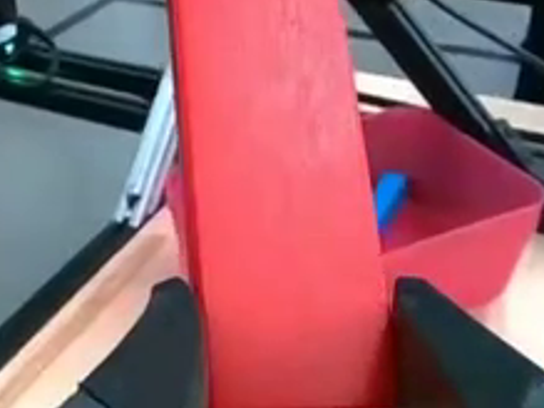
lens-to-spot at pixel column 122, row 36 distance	282 centimetres
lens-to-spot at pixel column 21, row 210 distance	192 centimetres
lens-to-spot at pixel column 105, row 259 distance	50 centimetres
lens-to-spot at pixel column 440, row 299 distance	10 centimetres
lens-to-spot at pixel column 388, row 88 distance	66 centimetres
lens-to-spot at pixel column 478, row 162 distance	49 centimetres
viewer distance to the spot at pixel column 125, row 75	67 centimetres
